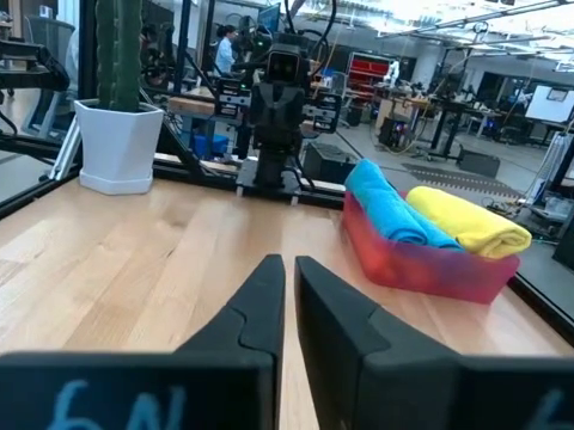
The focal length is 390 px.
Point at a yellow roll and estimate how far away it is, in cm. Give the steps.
Pixel: (475, 223)
Endpoints: (407, 194), (521, 251)
Apparent size = √((521 − 407)² + (251 − 194)²) = 127 px
True size ≈ 19.1 cm
Depth = focal length × true size ÷ apparent size = 390 × 19.1 ÷ 127 = 58.7 cm
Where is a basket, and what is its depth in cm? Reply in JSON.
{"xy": [425, 274], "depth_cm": 49.7}
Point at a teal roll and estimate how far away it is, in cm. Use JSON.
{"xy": [396, 206], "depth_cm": 53.3}
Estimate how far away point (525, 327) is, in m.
0.46
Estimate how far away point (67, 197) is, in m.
0.61
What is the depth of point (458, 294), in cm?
50.6
